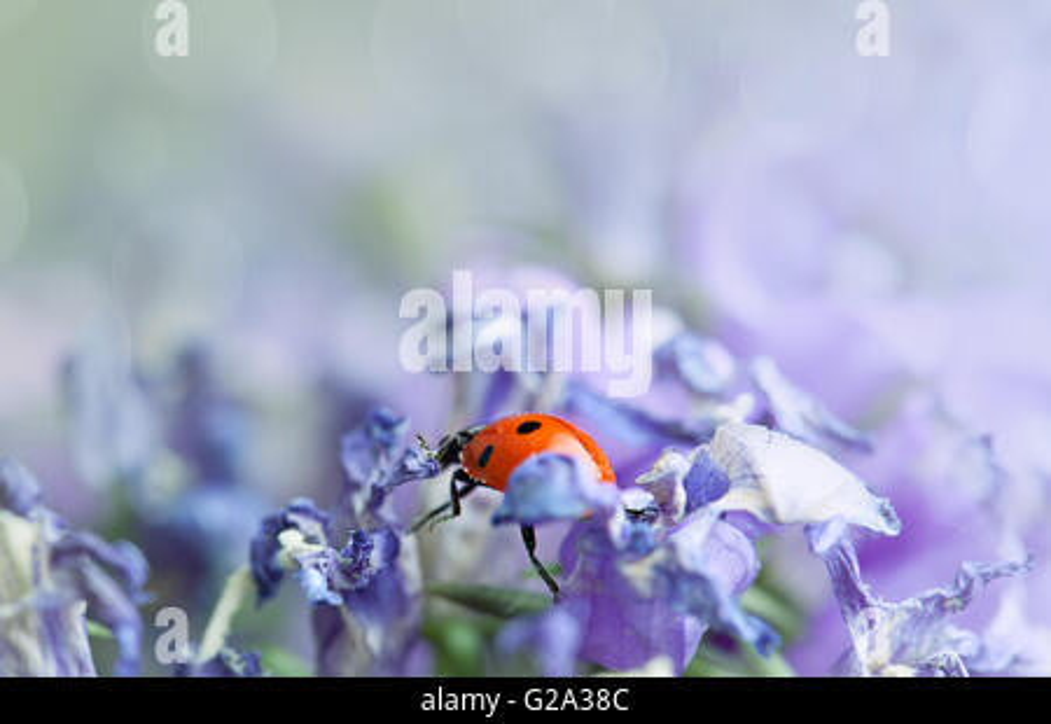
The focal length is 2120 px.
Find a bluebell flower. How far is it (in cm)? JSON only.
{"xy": [356, 566], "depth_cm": 8.7}
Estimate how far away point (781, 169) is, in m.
0.12
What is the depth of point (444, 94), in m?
0.12
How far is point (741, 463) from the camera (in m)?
0.09
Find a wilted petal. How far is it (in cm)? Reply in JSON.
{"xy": [907, 620], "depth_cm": 8.8}
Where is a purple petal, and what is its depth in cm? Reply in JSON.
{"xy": [552, 491], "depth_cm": 8.0}
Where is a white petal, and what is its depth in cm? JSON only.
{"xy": [792, 482], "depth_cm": 8.4}
